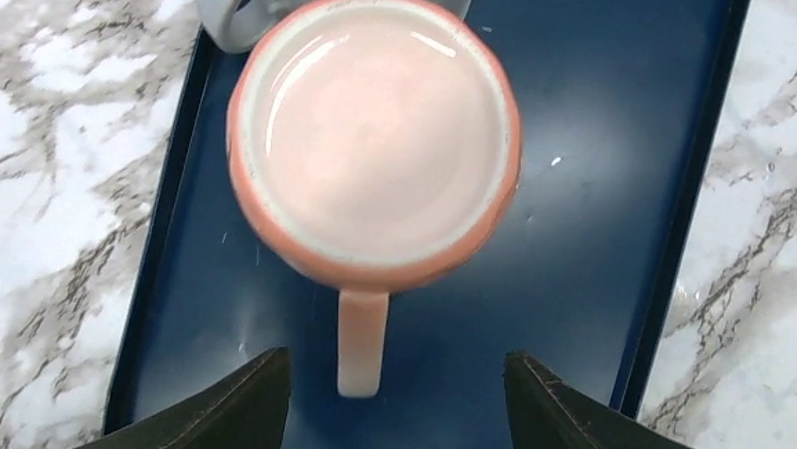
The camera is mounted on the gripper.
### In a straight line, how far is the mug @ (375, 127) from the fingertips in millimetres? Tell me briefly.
Around 63 mm to the mug @ (375, 127).

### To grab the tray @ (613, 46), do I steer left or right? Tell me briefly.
Right for the tray.

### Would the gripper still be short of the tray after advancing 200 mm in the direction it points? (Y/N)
N

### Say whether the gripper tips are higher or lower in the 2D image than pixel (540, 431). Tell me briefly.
The gripper tips are higher in the 2D image.

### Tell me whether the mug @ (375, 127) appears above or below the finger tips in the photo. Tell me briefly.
The mug @ (375, 127) appears above the finger tips in the photo.

